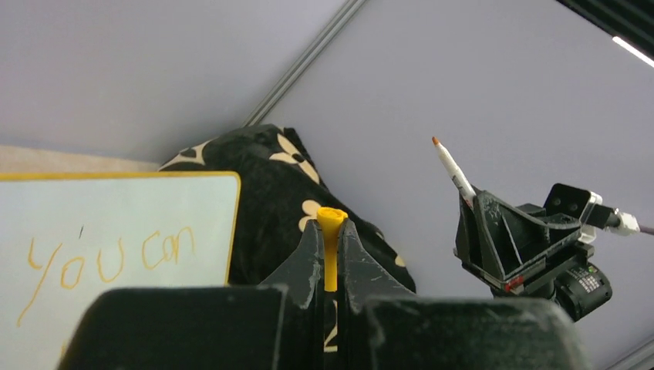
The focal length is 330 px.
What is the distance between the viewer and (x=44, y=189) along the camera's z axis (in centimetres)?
27.4

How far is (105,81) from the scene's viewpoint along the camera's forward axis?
61.1 cm

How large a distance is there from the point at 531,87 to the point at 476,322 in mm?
878

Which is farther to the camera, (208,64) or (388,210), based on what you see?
(388,210)

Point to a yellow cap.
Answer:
(332, 247)

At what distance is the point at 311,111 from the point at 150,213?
64.3 centimetres

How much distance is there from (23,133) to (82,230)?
43.0cm

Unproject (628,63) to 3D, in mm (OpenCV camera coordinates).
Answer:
(616, -253, 685)

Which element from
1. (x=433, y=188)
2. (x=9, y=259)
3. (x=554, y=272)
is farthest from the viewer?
(x=433, y=188)

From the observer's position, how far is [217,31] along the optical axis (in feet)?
2.30

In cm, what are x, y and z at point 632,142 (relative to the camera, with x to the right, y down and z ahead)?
(62.3, -8.9, 68.2)

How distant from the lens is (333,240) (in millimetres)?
118

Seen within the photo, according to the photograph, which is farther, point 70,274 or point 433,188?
point 433,188

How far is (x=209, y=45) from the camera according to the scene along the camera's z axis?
28.04 inches

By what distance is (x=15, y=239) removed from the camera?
0.26 m

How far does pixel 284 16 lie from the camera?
2.615 ft

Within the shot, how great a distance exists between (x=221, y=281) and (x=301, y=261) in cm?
49.3

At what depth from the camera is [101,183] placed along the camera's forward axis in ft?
1.05
